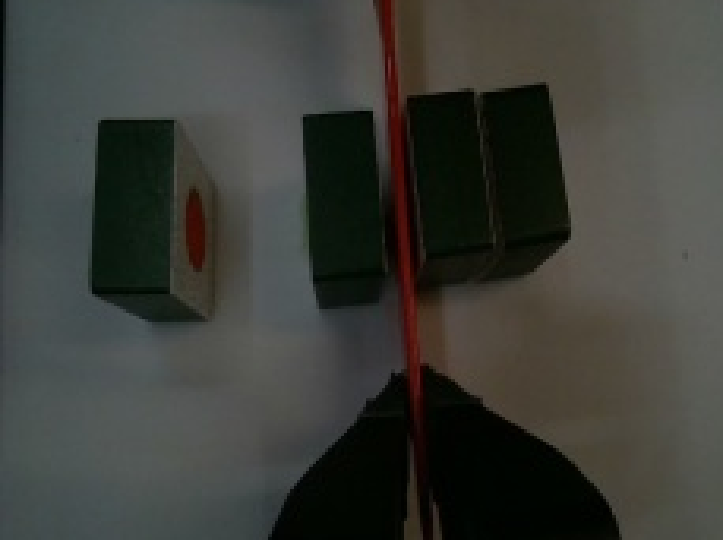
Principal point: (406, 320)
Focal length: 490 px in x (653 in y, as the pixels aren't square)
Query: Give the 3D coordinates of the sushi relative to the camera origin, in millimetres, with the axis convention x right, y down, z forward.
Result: (18, -27, 120)
